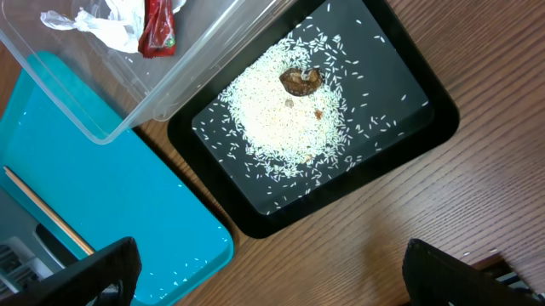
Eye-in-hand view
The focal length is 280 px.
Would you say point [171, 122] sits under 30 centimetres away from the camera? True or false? False.
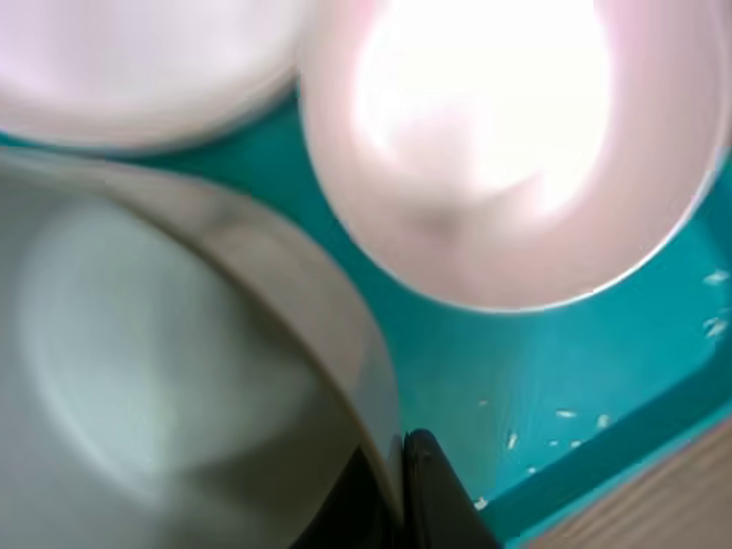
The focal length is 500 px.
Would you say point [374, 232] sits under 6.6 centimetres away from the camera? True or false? False.
